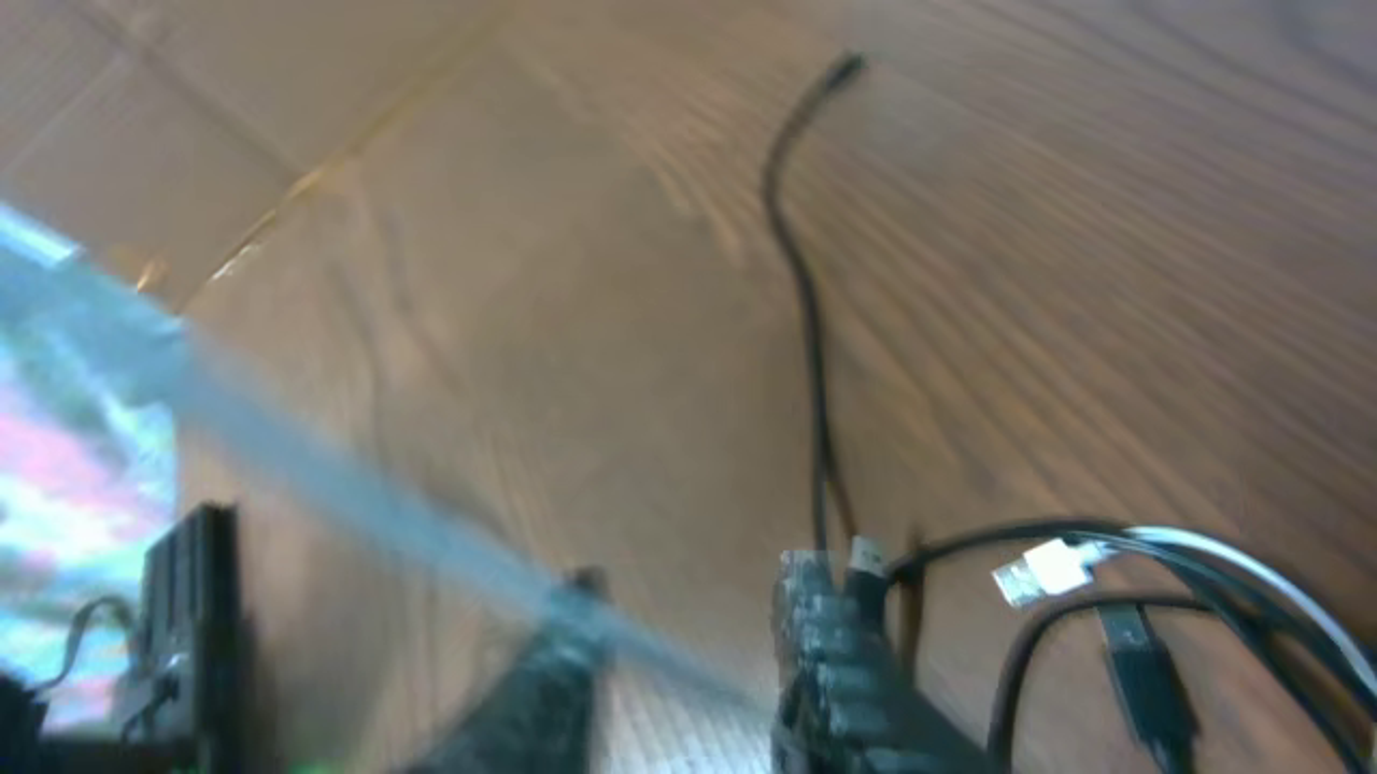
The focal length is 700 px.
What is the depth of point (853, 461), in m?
0.293
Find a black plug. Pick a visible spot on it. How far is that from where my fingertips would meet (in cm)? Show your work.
Where the fingertips would meet: at (680, 640), depth ≈ 9.5 cm
Black plug: at (1154, 701), depth ≈ 20.7 cm
Ahead = object depth − fingertip depth = 20.7 − 9.5 = 11.2 cm
Right of the fingertips ≈ 14.1 cm
Down from the fingertips ≈ 6.0 cm
Total distance = √(ahead² + right² + down²) = √(11.2² + 14.1² + 6.0²) = 19.0 cm
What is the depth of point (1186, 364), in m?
0.248
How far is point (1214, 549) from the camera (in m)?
0.219
